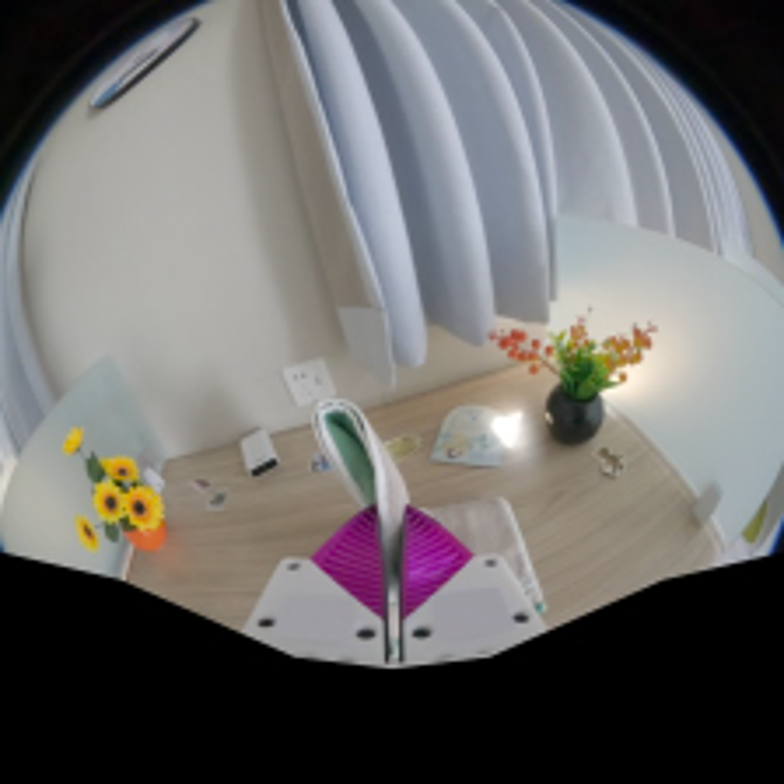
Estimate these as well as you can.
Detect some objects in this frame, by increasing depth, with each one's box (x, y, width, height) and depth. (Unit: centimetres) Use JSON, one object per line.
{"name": "small sticker", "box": [595, 448, 31, 32], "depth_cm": 37.5}
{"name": "orange berry plant", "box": [490, 315, 168, 84], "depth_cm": 37.7}
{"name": "black vase", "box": [546, 385, 60, 59], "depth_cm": 40.1}
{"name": "small sticker", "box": [206, 490, 22, 21], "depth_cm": 48.4}
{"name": "small sticker", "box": [385, 434, 39, 28], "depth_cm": 52.6}
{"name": "small sticker", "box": [308, 452, 24, 20], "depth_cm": 53.0}
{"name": "white box", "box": [242, 430, 38, 46], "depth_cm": 55.0}
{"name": "white wall socket", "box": [284, 360, 52, 46], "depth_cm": 58.7}

